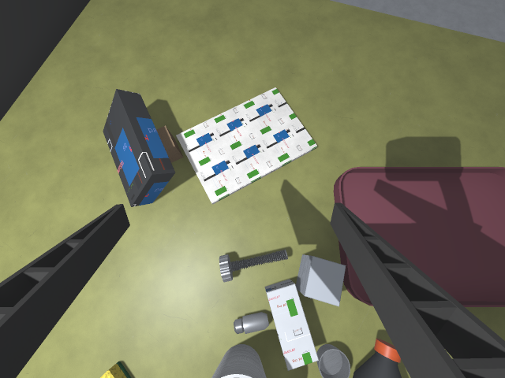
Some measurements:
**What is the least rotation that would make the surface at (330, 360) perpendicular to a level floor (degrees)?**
90

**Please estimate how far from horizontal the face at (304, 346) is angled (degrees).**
0

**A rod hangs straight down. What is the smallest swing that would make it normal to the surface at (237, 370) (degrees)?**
84

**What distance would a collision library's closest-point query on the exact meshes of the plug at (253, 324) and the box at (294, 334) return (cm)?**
0.7

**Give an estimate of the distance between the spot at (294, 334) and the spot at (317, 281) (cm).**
7.4

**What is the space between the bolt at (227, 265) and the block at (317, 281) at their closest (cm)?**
2.4

